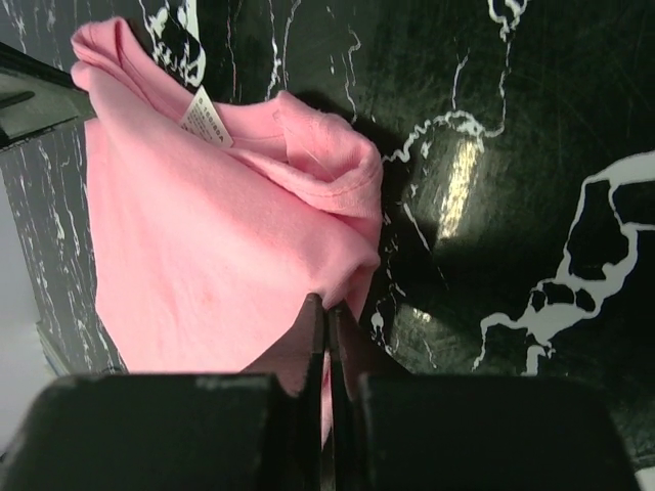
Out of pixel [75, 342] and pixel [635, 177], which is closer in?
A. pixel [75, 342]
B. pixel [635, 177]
B. pixel [635, 177]
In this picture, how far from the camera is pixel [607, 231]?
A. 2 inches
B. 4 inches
B. 4 inches
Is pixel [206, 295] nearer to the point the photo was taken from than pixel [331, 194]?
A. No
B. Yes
A. No
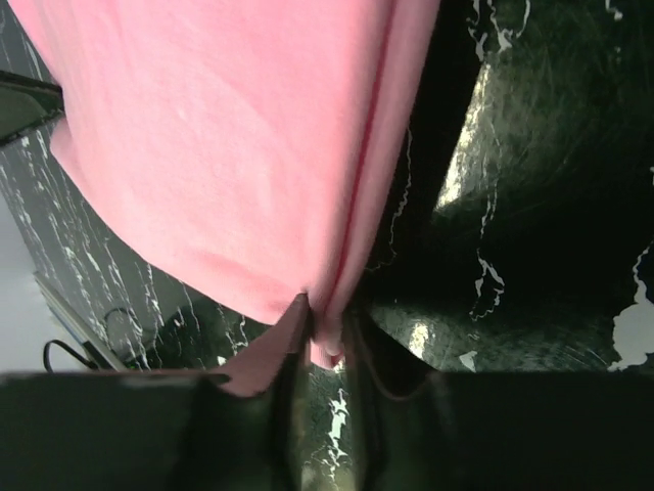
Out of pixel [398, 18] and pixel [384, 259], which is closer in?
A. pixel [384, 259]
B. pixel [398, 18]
B. pixel [398, 18]
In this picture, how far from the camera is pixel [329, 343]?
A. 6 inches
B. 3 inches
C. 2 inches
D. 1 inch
A. 6 inches
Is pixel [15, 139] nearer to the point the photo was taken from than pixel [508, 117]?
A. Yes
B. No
B. No
